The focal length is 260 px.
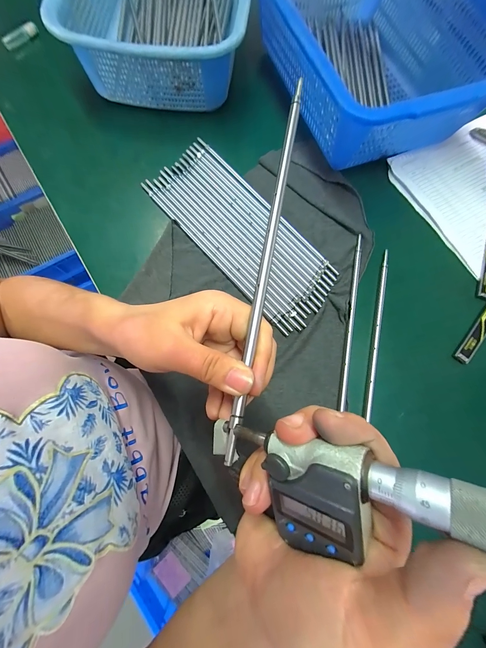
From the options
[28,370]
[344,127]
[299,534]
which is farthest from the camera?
[344,127]

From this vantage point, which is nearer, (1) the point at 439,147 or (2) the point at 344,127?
(2) the point at 344,127

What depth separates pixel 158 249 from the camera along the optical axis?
1.069ft

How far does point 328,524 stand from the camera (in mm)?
110

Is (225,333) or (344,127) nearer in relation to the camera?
(225,333)

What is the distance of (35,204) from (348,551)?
3.988ft

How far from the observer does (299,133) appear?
1.235 feet

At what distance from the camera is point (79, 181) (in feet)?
1.14

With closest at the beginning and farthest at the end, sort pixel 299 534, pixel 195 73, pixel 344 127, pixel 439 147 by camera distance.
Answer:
pixel 299 534
pixel 344 127
pixel 195 73
pixel 439 147

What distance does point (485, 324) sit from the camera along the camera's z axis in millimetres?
312

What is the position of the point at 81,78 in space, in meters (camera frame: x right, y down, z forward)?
(-0.218, -0.332, 0.346)

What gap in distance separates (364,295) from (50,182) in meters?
0.44

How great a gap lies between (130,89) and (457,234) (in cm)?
49.5

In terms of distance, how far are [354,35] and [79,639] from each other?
30.56 inches

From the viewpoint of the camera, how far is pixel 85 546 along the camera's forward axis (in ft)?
0.52

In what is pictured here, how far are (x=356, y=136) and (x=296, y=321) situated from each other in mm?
231

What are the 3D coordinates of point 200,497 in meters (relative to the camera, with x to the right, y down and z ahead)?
(-0.058, 0.238, 0.353)

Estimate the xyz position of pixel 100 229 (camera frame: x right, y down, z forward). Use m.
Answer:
(-0.187, -0.124, 0.337)

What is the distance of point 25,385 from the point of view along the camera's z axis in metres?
0.18

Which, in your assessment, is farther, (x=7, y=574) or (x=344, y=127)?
(x=344, y=127)

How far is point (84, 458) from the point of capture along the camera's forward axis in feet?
0.61

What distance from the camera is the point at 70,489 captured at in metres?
0.17
